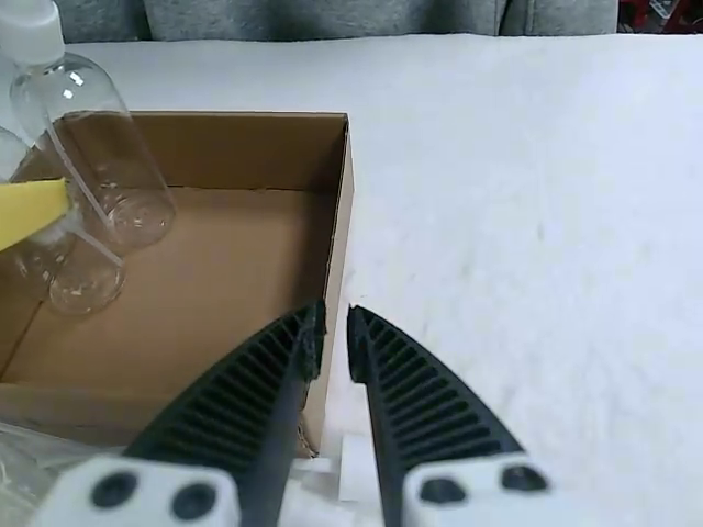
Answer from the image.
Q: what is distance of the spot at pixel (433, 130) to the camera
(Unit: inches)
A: The depth is 15.0 in.
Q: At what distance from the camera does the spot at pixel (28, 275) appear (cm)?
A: Looks like 26.0 cm.
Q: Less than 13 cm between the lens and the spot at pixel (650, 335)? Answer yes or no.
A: no
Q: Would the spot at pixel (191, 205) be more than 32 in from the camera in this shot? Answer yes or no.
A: no
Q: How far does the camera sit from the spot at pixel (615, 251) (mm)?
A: 297 mm.
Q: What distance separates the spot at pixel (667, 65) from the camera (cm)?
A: 43.1 cm, roughly.
